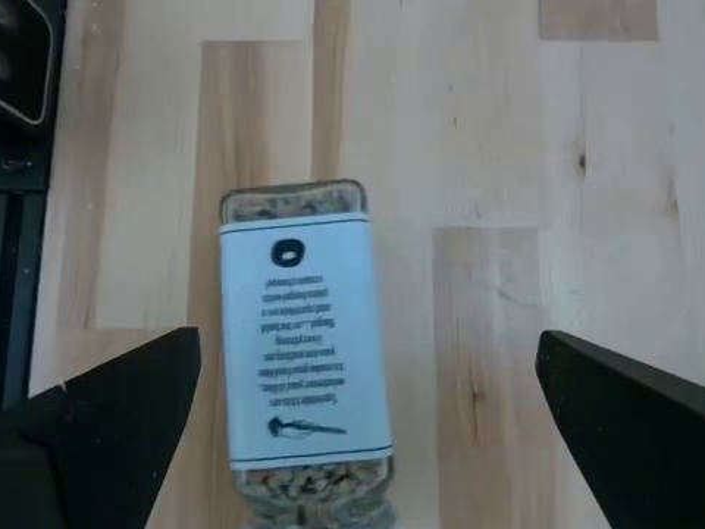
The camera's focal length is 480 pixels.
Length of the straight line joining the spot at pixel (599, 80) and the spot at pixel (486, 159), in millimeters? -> 55mm
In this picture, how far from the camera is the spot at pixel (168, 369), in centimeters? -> 8.8cm
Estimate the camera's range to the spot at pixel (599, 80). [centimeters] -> 18.8cm
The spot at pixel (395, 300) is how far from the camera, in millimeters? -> 172mm
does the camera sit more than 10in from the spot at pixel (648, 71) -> No
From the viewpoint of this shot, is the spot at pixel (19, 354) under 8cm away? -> No
